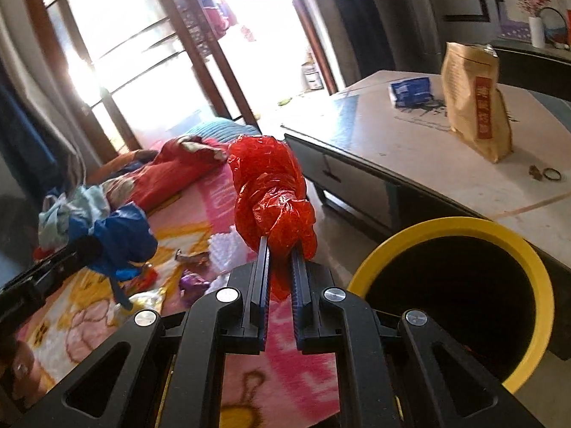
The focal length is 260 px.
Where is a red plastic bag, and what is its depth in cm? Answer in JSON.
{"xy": [273, 207], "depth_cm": 12.3}
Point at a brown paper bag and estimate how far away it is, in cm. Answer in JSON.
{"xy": [477, 113], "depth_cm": 42.8}
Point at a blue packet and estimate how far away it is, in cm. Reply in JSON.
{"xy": [410, 92], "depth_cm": 79.7}
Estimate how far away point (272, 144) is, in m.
0.17
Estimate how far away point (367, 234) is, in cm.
97.7
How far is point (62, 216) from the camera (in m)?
0.58
